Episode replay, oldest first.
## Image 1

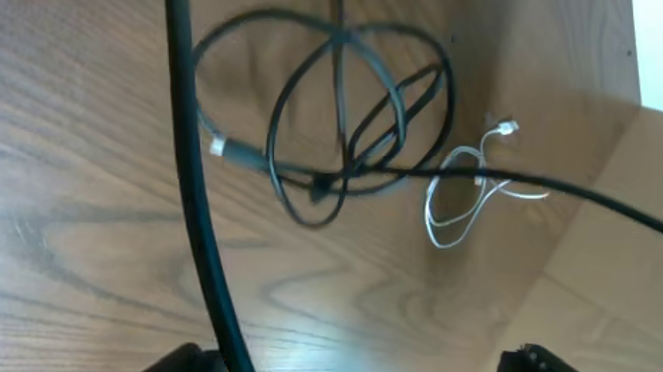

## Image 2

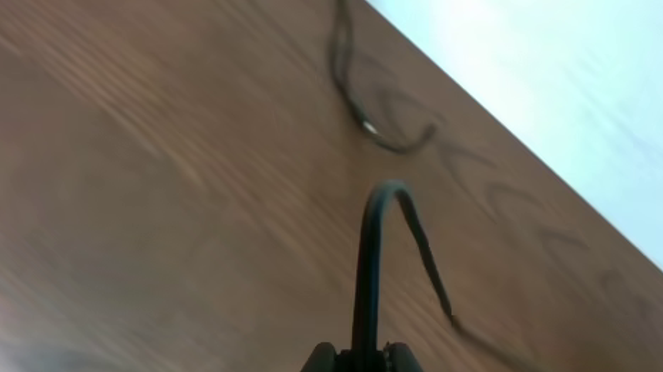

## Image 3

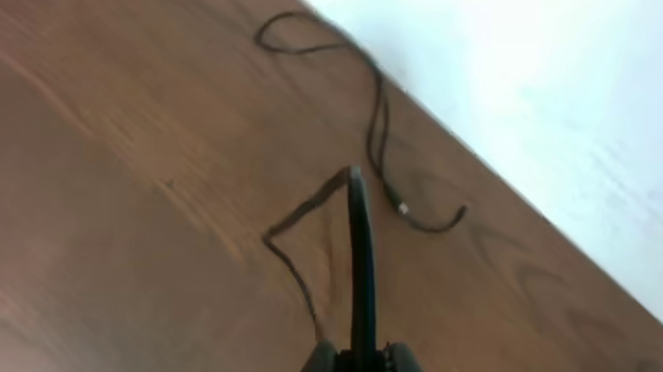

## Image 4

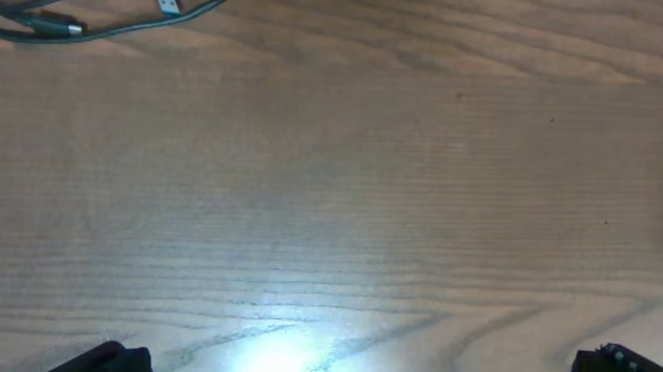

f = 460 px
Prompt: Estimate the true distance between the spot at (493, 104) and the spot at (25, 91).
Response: 0.311 metres.

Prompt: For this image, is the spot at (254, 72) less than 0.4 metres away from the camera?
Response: Yes.

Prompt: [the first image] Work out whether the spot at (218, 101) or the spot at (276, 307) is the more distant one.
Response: The spot at (276, 307).

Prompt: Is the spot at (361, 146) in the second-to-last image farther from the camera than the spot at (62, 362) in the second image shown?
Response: Yes.

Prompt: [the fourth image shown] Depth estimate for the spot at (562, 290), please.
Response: 0.353 metres.

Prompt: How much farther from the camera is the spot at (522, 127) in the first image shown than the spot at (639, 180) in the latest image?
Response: 0.239 metres.

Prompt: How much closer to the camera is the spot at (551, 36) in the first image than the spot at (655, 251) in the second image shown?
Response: 0.156 metres.

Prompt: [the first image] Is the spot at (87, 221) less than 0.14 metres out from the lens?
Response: No.

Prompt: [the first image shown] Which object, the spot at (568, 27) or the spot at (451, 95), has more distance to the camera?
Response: The spot at (568, 27).

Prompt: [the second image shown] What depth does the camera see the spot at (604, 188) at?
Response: 0.666 metres.

